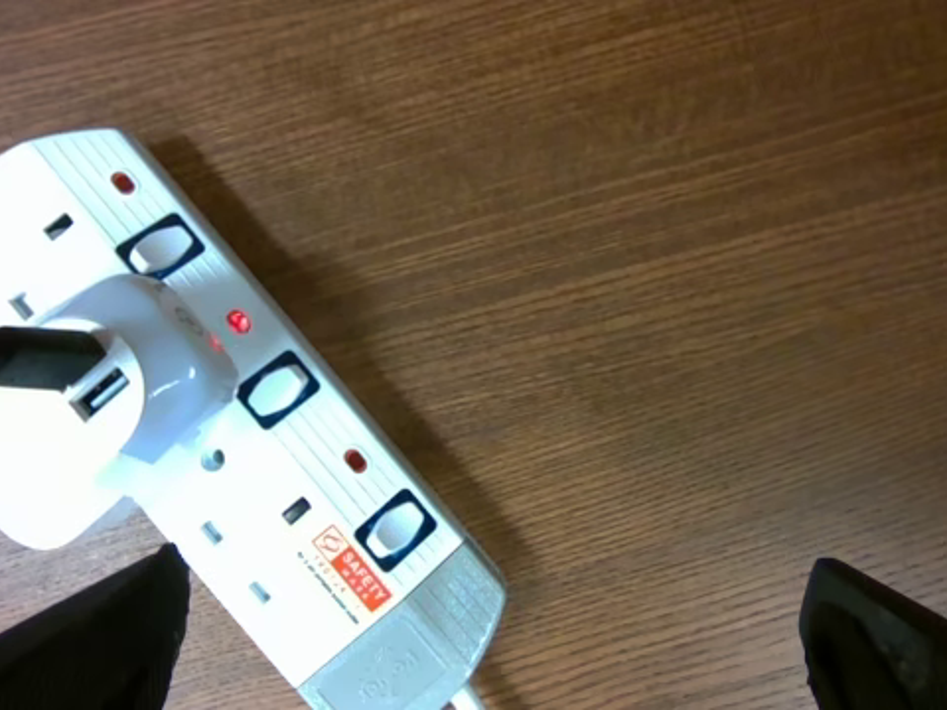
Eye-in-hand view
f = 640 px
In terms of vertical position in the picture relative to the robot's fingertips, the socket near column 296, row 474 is further up.
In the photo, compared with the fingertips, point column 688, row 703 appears lower.
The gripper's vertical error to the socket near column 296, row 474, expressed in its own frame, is 3.8 cm down.
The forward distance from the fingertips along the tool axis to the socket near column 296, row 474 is 8.2 cm.
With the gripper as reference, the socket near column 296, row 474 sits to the left.
